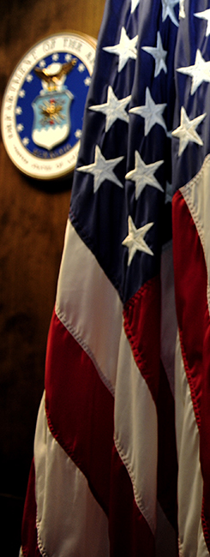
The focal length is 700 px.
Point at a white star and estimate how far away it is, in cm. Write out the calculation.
Pixel: (136, 239)
Opposite edges: (129, 215), (129, 265)
Span in pixels = 265 - 215 = 50 px
Actual span ~ 6.5 cm
Distance from the camera = focal length * actual span / span in pixels = 700 * 6.5 / 50 = 91.0 cm
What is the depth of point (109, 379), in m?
0.946
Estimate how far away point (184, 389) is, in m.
0.877
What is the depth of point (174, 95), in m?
0.945
